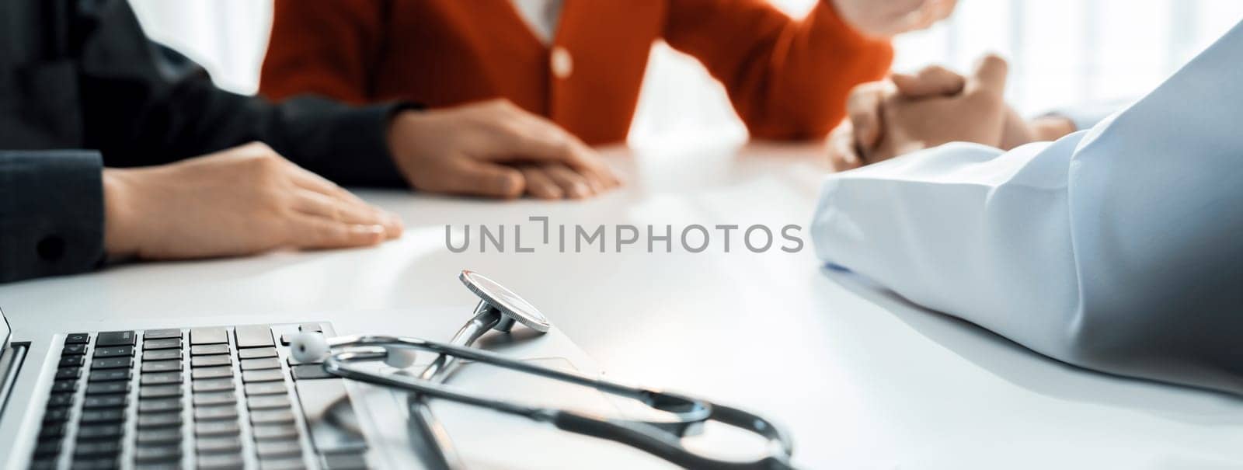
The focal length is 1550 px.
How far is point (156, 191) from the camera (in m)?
0.838
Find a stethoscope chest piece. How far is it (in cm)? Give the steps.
Location: (503, 304)
Endpoints: (457, 275), (547, 331)
Size in pixels = sqrt((547 - 457)**2 + (331 - 275)**2) = 106 px
True size ~ 4.4 cm
Depth = focal length * true size / size in pixels = 1550 * 4.4 / 106 = 64.3 cm
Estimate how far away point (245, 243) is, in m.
0.840
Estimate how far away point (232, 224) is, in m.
0.841
